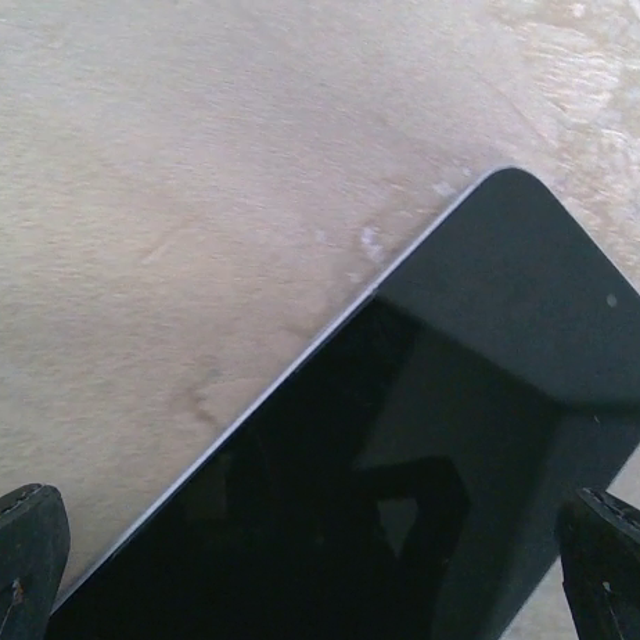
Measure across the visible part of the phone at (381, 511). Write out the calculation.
True size ≈ 7.3 cm
Endpoints: (264, 396), (502, 630)
Size in pixels = √((502 − 264)² + (630 − 396)²) = 334 px
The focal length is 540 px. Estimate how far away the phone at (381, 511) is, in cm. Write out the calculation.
Distance = focal length × true size / size in pixels = 540 × 7.3 / 334 = 11.8 cm
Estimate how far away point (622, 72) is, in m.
0.15
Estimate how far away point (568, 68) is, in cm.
14.4
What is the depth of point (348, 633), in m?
0.11
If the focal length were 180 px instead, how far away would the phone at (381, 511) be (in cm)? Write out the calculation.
Distance = focal length × true size / size in pixels = 180 × 7.3 / 334 = 3.9 cm
